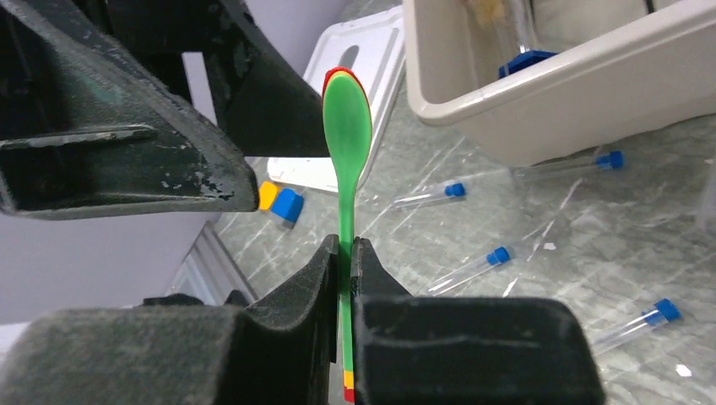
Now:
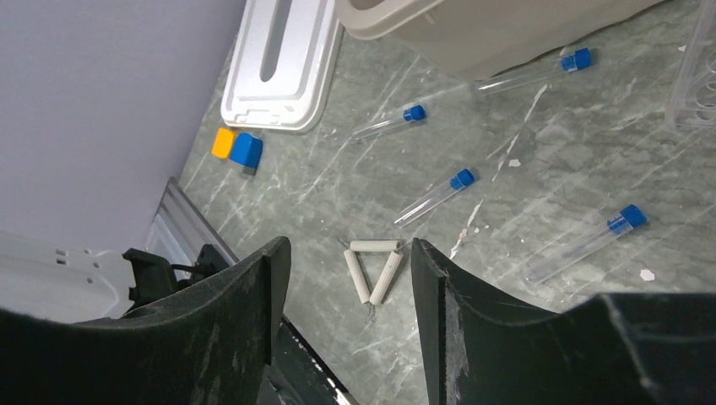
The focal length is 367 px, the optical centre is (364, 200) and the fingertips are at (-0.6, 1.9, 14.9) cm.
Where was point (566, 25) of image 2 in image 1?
[605, 130]
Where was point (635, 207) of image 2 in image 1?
[669, 301]
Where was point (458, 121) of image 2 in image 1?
[496, 201]
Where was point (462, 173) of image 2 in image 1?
[498, 250]
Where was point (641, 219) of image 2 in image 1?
[675, 314]
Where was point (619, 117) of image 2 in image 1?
[651, 215]
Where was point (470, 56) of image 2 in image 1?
[516, 147]
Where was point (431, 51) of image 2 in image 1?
[482, 139]
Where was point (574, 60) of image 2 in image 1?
[608, 160]
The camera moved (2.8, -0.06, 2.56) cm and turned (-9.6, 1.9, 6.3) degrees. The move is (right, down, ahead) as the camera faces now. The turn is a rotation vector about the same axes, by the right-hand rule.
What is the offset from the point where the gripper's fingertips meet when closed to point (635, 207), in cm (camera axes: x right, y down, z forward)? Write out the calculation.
Match in image 1: (669, 301)
Lens distortion: small
Without the rotation = (669, 301) rotated by (9.6, -1.9, -6.3) degrees = (648, 204)
Disparity in x = 648 − 635 = 13 px
Pixels from centre = 648 − 364 = 284 px
Depth = (focal length × move right − pixels from centre × move ahead) / disparity = (367 × 2.8 − 284 × 2.56) / 13 = (1027.6 − 727.04) / 13 = 300.56 / 13 = 23.1 cm
Right of the camera ≈ 17.3 cm
Down from the camera ≈ 0.4 cm
Offset = (right, down, depth) − fingertips = (17.3, 0.4, 23.1) − (-0.6, 1.9, 14.9) = (17.9, -1.5, 8.2) cm
Is that point where the fingertips would close? no
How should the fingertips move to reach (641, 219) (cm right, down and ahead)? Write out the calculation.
Match in image 1: (675, 314)
Lens distortion: small, but the point shifts too little to triangulate reliably
Depth ≈ 22.3 cm
Right of the camera ≈ 17.0 cm
Down from the camera ≈ 1.2 cm
Offset = (right, down, depth) − fingertips = (17.0, 1.2, 22.3) − (-0.6, 1.9, 14.9) = (17.6, -0.7, 7.4) cm
Is that point where the fingertips would close? no
